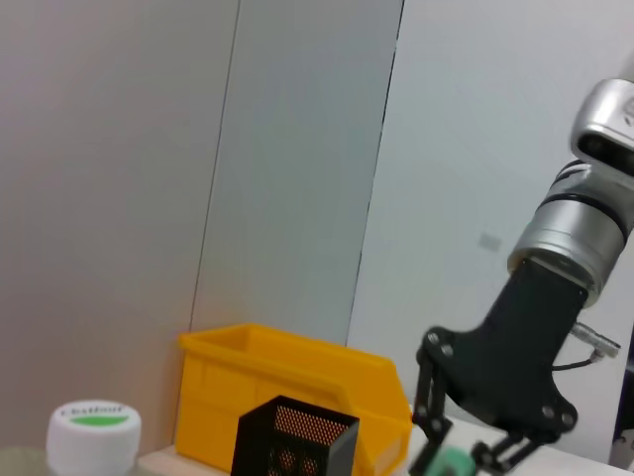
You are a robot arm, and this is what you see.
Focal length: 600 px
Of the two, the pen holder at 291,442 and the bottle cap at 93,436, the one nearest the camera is the bottle cap.
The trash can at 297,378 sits 0.550 meters from the camera.
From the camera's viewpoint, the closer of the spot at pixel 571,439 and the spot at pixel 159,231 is the spot at pixel 159,231.
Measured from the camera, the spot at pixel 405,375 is 0.963 meters away.
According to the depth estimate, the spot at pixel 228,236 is 0.670 meters from the camera.
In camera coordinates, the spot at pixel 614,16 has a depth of 0.855 meters.
